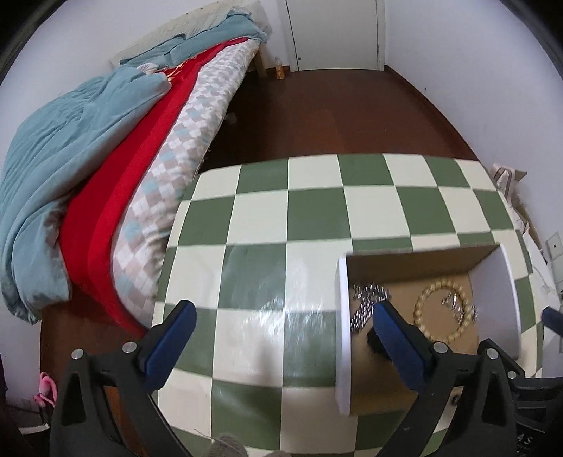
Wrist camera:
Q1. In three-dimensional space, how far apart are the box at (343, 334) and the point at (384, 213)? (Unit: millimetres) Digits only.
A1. 170

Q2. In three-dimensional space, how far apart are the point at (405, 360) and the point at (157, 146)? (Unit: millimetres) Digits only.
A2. 499

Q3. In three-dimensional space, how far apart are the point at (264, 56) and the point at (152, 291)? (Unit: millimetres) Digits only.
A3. 2066

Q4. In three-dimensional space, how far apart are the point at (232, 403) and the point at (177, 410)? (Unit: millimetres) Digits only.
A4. 73

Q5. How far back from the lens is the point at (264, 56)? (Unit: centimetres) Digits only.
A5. 142.4

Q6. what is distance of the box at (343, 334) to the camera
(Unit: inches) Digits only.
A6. 5.0

